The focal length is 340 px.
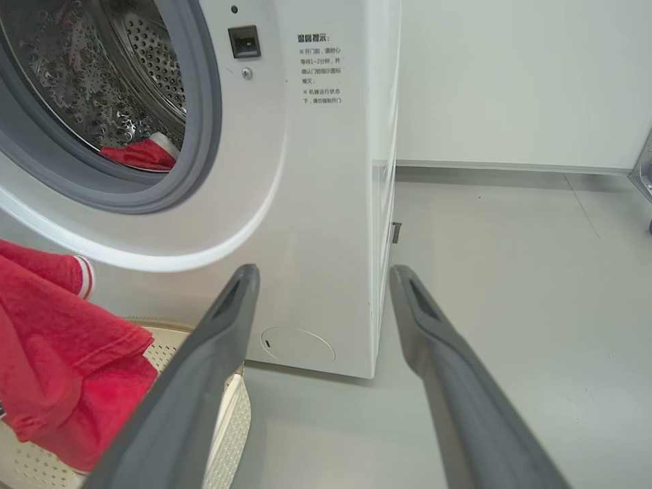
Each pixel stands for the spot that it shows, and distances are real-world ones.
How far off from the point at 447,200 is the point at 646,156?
0.42 meters

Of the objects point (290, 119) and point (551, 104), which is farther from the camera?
point (551, 104)

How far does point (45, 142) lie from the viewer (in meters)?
0.38

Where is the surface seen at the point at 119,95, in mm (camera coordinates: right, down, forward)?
(-380, -275, 612)

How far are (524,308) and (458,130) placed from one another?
430mm

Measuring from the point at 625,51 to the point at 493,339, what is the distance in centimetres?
59.7

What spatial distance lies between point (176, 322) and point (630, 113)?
0.95 metres

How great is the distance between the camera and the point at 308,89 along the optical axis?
0.24 meters

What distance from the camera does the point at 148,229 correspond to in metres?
0.39

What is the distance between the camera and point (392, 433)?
1.431 feet

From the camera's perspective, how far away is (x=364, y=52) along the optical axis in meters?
0.23

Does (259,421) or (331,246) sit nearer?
(331,246)

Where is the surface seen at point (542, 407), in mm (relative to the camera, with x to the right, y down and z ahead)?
(299, 224, 451)

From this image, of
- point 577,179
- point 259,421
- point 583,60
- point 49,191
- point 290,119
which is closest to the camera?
point 290,119

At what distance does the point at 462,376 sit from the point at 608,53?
863mm

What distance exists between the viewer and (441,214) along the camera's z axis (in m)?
0.83

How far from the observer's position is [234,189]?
1.080 feet

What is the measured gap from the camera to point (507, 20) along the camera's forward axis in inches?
25.74

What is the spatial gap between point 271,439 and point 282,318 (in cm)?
17.7

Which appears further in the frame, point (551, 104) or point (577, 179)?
point (577, 179)

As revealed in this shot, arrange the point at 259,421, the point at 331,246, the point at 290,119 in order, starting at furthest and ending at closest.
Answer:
the point at 259,421, the point at 331,246, the point at 290,119

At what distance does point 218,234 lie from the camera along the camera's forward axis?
368 mm

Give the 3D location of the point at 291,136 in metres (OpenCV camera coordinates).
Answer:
(-0.027, -0.085, 0.268)
